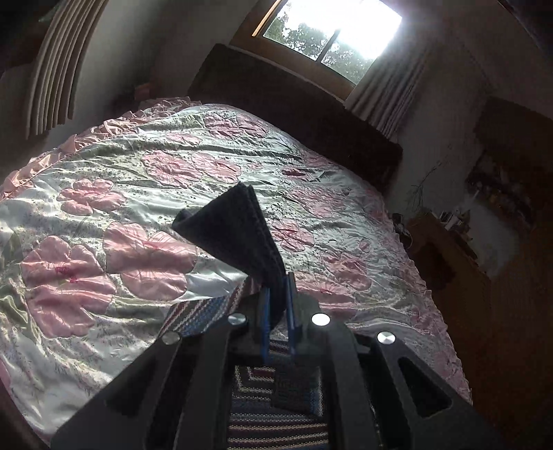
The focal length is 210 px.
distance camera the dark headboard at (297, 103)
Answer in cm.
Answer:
137
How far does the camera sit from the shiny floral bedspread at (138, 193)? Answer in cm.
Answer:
46
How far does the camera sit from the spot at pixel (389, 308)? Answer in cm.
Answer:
59
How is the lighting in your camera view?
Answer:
Dim room, with one overexposed area
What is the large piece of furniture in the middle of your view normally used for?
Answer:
Sleeping
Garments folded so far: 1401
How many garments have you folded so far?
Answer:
1401 garments
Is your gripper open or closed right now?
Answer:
Closed, or nearly so
